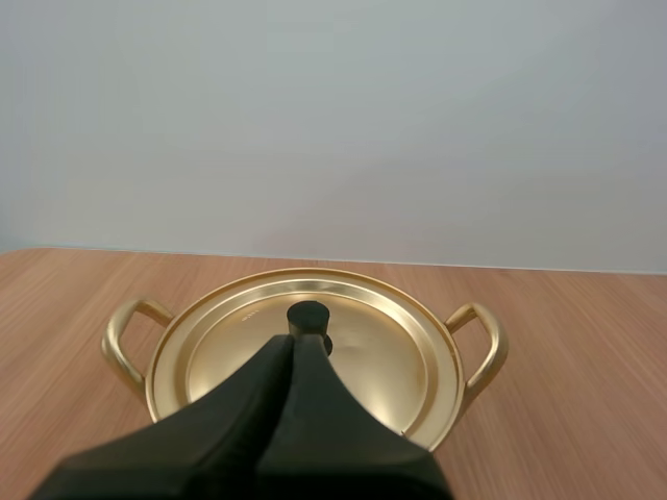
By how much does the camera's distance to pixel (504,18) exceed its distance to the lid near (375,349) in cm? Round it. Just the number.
9
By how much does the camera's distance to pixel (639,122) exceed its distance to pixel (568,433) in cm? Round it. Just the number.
11
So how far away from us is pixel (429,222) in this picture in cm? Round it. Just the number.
42
